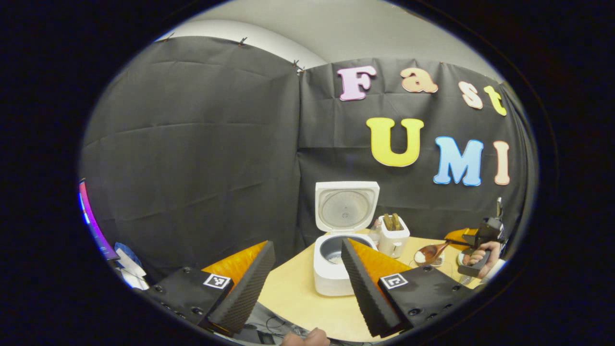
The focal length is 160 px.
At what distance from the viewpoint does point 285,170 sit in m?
1.12

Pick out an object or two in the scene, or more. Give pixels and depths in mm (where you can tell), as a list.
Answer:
- white rice cooker [331,274]: 358 mm
- wooden spoon [427,253]
- white toaster [394,240]: 556 mm

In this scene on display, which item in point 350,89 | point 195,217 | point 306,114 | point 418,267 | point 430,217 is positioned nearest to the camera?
point 418,267

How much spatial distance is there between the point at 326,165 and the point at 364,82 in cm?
78.5

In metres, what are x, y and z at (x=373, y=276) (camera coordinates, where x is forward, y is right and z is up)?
(0.074, 0.044, -0.077)

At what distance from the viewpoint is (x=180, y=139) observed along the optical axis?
0.52 metres

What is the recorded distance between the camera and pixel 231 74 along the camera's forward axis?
674 mm

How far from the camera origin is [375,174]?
3.035 feet

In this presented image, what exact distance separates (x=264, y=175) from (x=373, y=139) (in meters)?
0.75

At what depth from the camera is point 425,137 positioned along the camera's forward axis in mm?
709

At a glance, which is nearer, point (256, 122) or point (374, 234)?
point (374, 234)

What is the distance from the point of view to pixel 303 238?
4.225ft

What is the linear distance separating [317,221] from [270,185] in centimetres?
49.4

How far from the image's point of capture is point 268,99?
94.4 cm

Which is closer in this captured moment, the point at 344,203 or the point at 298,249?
the point at 344,203

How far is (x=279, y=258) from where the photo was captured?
106.2 centimetres

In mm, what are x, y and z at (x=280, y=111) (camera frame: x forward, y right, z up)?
(1044, -205, 543)

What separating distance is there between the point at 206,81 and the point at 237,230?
3.301 ft
